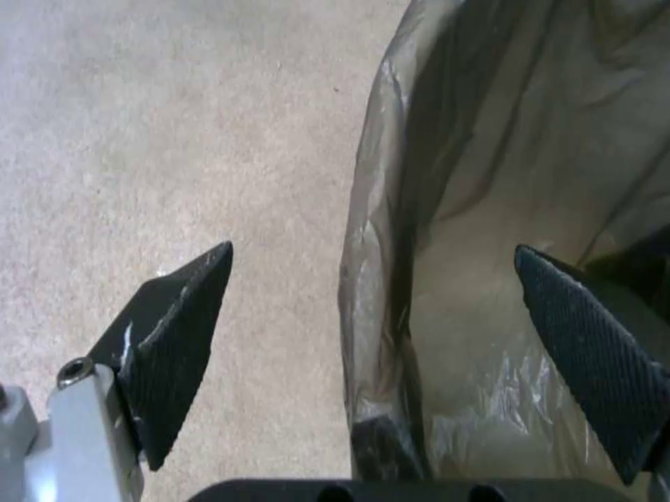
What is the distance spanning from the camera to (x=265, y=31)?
0.391 meters

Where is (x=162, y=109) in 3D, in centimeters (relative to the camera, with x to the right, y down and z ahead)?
(-18.5, -11.6, 36.3)

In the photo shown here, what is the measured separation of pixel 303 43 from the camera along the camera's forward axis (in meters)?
0.387

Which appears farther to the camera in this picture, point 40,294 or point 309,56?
point 309,56

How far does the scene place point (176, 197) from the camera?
33.3 centimetres

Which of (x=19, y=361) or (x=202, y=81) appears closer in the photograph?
(x=19, y=361)

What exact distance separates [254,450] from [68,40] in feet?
1.326

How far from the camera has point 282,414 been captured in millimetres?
274

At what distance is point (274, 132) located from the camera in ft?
1.159

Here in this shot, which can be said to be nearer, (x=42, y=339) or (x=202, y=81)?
(x=42, y=339)

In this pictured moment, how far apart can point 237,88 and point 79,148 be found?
0.167m

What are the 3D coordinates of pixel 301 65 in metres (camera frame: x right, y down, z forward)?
(-0.038, -0.157, 0.379)

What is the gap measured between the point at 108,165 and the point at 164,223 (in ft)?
0.270

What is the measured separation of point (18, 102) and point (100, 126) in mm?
96

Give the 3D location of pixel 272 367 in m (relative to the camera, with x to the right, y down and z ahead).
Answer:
(-0.053, 0.070, 0.285)

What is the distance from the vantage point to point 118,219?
32.7 cm

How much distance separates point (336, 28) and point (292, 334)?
0.267 m

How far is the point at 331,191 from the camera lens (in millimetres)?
335

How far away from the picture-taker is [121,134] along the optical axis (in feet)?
1.161

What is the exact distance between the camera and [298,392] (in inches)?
11.06

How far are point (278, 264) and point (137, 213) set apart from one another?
14.5cm
